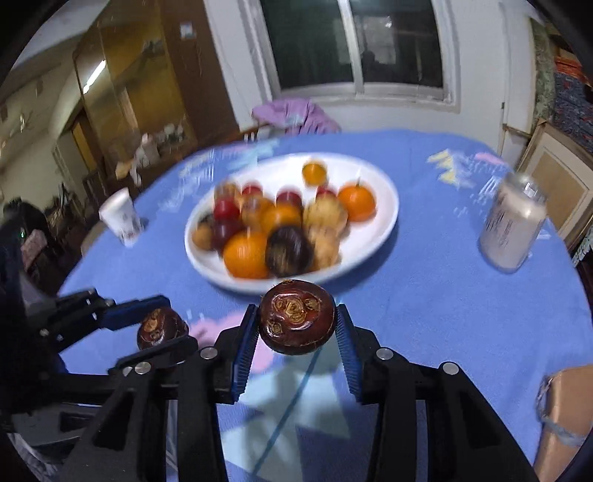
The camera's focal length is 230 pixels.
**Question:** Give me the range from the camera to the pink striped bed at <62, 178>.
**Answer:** no pink striped bed in view

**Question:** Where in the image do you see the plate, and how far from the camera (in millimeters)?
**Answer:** <386, 223>, 214 millimeters

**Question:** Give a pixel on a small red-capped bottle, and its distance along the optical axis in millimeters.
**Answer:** not in frame

